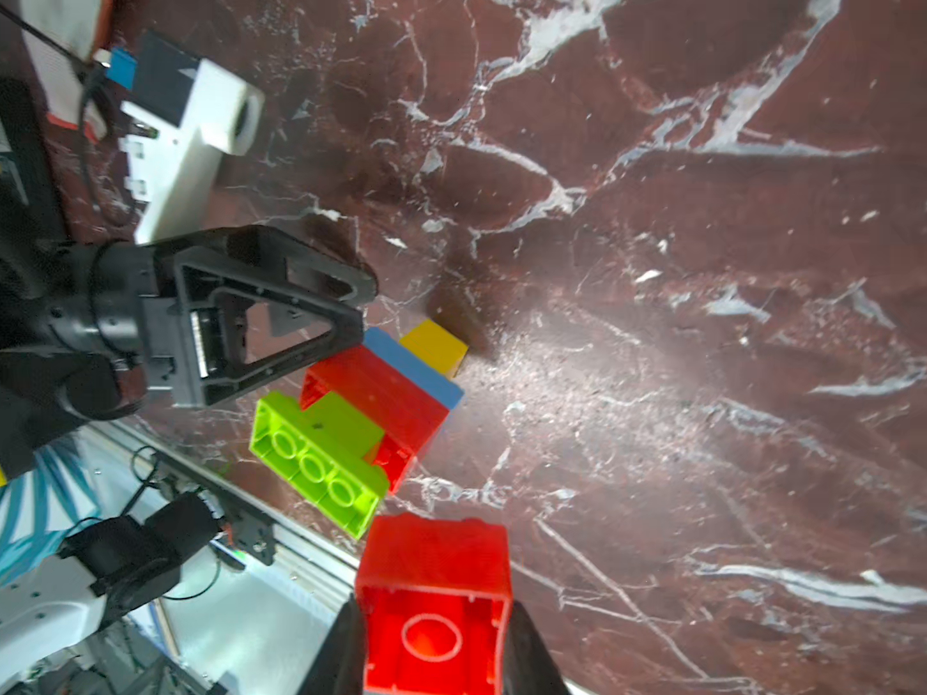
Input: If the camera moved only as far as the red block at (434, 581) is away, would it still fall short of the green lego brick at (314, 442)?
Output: yes
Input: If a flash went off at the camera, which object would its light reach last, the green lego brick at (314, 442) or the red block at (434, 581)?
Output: the green lego brick
